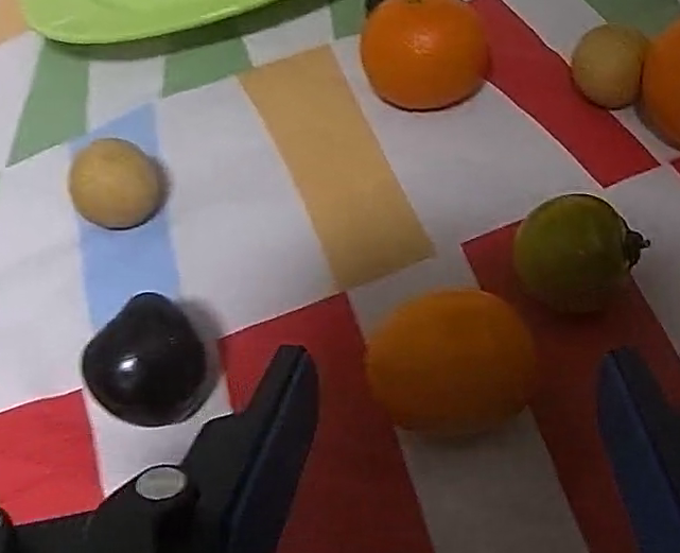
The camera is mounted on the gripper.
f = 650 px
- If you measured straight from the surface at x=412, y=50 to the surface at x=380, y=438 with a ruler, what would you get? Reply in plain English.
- Between the surface at x=412, y=50 and the surface at x=380, y=438, the distance is 11.0 centimetres.
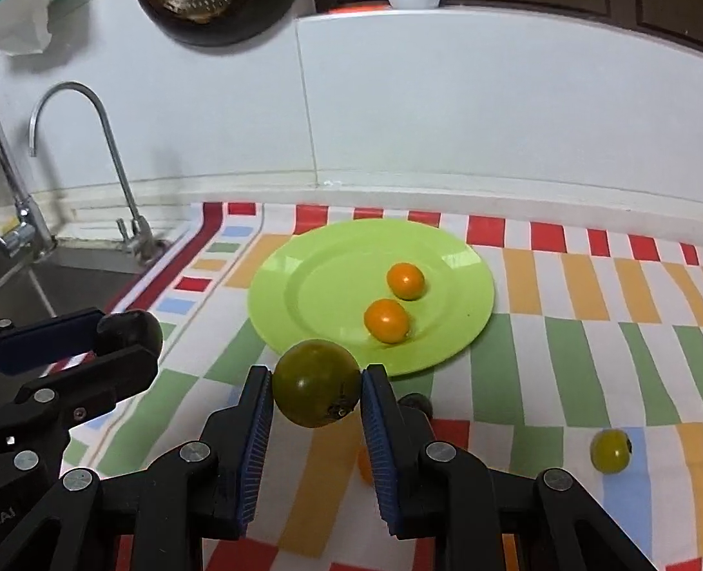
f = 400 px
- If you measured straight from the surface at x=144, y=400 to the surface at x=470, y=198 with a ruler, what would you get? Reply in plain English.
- Between the surface at x=144, y=400 and the surface at x=470, y=198, the distance is 38.6 centimetres.
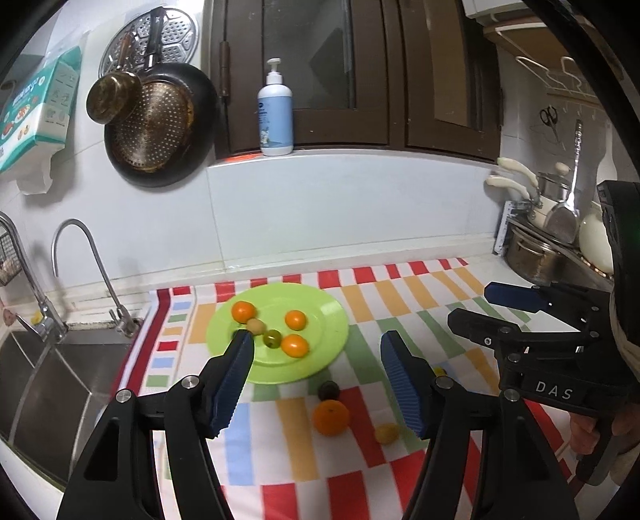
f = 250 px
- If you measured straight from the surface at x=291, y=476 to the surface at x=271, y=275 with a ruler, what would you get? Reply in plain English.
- Between the surface at x=291, y=476 and the surface at x=271, y=275, the distance is 36.3 centimetres.
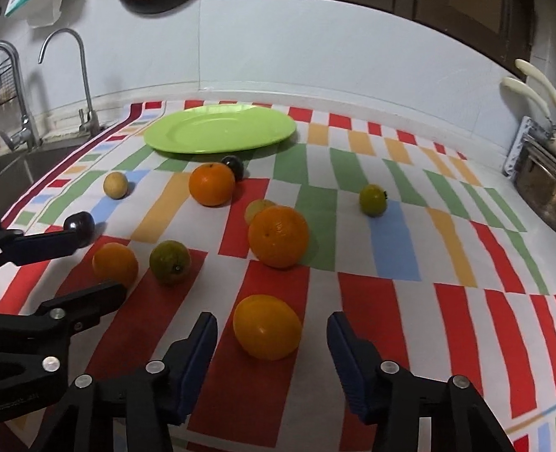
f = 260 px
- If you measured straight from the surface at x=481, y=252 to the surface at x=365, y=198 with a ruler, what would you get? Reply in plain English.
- Between the surface at x=481, y=252 and the surface at x=365, y=198, the distance is 14.2 centimetres.
